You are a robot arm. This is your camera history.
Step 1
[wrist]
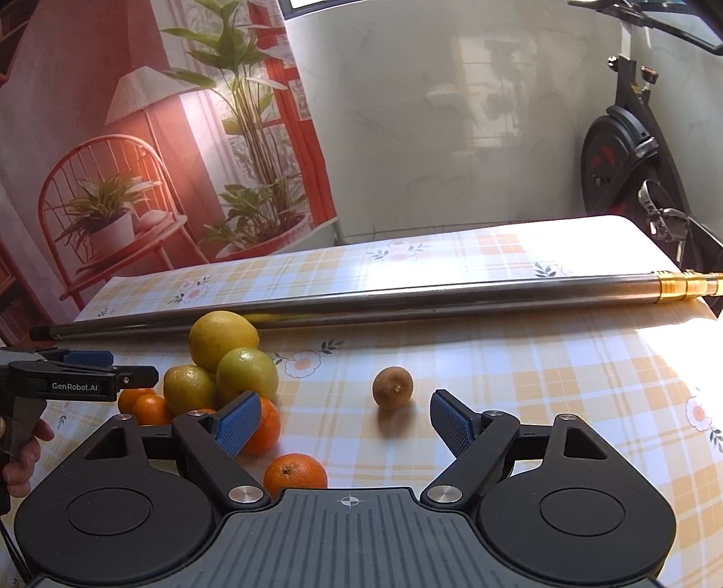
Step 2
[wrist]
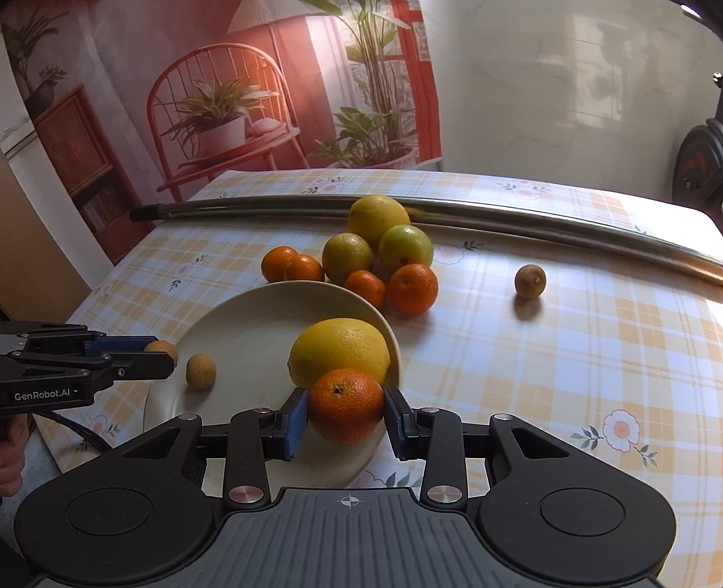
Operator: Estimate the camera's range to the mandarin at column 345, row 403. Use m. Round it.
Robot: 0.13
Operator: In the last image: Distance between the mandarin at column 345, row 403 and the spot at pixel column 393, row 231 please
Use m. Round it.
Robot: 0.18
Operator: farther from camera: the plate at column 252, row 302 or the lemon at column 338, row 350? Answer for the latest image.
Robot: plate
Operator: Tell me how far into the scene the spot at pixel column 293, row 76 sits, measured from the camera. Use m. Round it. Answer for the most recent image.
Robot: 0.79
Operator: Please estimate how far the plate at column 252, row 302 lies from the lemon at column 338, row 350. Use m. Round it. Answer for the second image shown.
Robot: 0.13
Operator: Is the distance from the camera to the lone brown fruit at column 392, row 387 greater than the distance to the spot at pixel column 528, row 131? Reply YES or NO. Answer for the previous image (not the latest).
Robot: NO
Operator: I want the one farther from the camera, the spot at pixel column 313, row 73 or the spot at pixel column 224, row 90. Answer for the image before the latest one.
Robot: spot at pixel column 313, row 73
